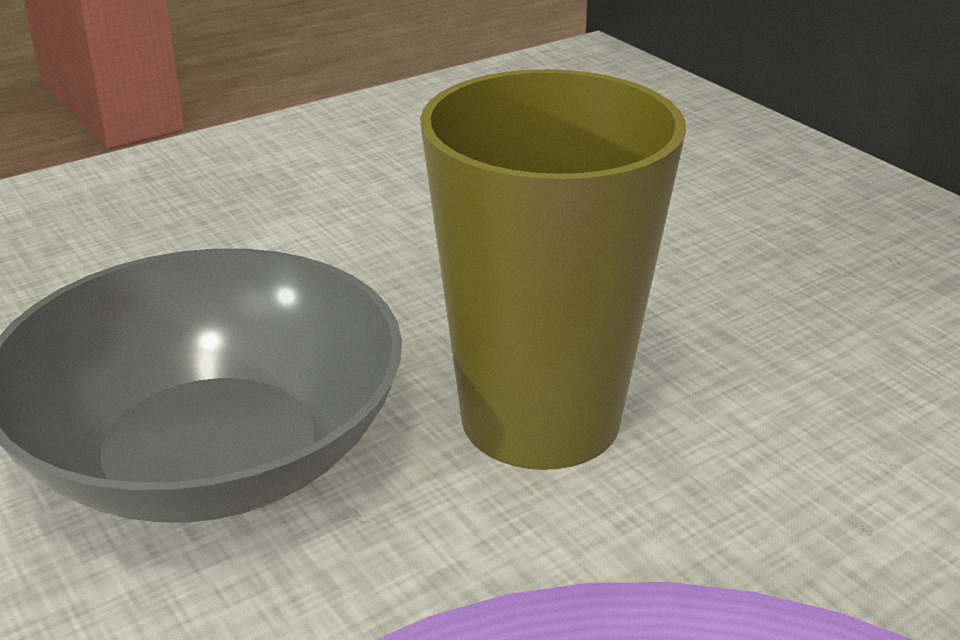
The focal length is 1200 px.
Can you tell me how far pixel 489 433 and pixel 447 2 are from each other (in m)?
2.343

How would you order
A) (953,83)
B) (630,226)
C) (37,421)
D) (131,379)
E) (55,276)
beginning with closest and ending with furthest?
(630,226) → (37,421) → (131,379) → (55,276) → (953,83)

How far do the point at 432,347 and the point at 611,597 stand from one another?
0.485ft

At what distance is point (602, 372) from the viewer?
36.0 cm

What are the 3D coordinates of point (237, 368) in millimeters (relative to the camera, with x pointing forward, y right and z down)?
(414, -84, 17)

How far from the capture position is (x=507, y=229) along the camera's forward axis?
32.4cm

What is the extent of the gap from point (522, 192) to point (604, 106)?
70 mm

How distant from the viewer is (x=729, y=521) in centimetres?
36.0

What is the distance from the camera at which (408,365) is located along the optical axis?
427mm

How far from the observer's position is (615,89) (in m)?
0.367

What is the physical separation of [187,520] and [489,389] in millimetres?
96

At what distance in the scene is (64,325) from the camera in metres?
0.394

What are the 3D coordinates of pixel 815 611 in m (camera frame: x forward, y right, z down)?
(0.308, 0.086, 0.075)

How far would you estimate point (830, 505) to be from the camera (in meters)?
0.366

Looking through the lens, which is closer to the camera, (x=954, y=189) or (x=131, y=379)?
(x=131, y=379)

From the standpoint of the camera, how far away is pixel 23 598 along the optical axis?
333 millimetres

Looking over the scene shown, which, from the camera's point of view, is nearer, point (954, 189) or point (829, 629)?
point (829, 629)

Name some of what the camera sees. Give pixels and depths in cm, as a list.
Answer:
- bowl [195,381]: 41.1 cm
